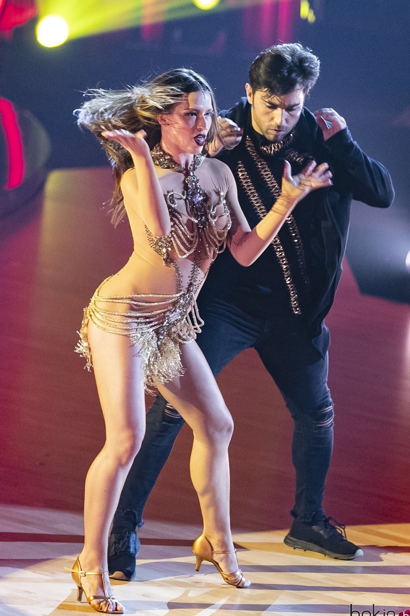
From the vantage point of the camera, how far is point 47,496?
6.51 m

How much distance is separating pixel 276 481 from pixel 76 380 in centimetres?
236

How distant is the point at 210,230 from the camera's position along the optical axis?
5085mm

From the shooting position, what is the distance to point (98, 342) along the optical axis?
16.2ft

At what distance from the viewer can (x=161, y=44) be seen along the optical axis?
1552 cm

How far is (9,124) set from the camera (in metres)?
18.5

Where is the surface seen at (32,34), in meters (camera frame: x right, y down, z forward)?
(-1.60, -2.52, 16.40)

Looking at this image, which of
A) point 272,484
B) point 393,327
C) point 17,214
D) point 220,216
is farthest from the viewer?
point 17,214

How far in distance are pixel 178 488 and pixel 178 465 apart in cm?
48

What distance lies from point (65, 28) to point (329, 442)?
420 inches

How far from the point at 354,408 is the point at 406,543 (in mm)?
3015

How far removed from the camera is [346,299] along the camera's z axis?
14012mm

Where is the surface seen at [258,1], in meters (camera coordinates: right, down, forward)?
(0.44, -2.55, 14.76)

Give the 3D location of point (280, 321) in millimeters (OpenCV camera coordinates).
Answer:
(254, 44, 5984)

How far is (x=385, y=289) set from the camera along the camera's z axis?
14488 mm

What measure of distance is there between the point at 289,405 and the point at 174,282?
127 cm

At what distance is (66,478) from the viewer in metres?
6.87

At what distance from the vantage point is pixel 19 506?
20.6ft

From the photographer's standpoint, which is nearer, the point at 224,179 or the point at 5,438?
the point at 224,179

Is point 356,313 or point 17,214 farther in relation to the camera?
point 17,214

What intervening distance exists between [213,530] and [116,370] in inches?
27.2

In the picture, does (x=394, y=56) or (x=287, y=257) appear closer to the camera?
(x=287, y=257)

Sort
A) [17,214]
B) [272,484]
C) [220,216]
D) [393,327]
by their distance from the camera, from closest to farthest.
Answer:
[220,216] → [272,484] → [393,327] → [17,214]
